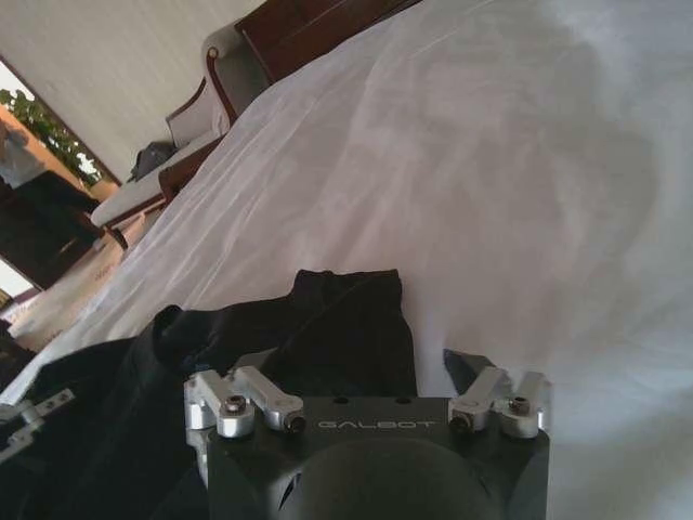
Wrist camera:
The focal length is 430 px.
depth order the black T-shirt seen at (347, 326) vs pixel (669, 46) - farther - Pixel (669, 46).
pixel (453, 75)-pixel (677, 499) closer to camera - Pixel (677, 499).
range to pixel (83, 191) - 458.0 cm.
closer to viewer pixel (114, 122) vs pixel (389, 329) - Pixel (389, 329).
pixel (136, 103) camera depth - 350.4 cm.
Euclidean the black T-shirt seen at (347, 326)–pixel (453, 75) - 39.7 cm.
